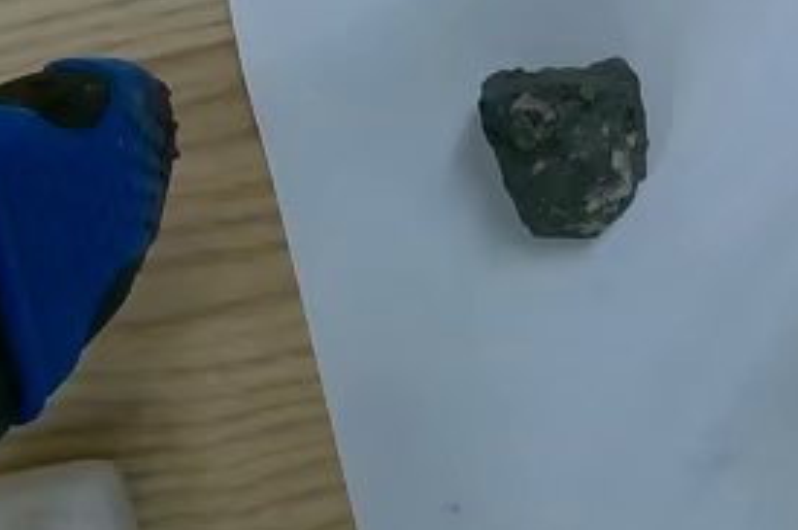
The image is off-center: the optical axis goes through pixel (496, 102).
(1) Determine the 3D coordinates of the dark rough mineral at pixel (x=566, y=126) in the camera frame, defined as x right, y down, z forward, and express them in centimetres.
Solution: [0.9, 0.3, 14.6]
